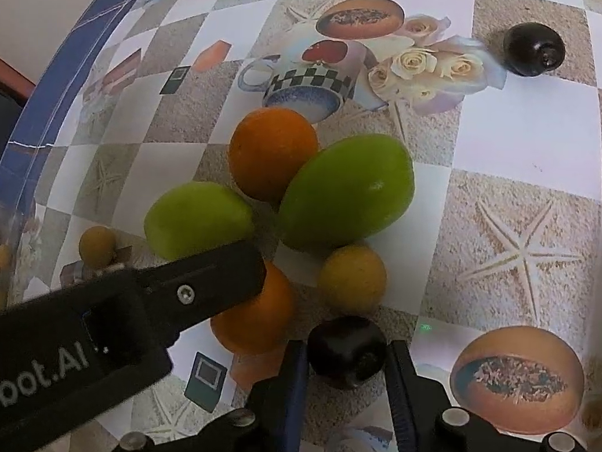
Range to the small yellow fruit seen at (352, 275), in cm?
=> Somewhere near 12.0 centimetres.
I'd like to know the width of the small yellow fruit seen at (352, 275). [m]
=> The small yellow fruit seen at (352, 275): about 0.023 metres.
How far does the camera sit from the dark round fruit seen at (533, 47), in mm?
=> I'd estimate 117 millimetres.
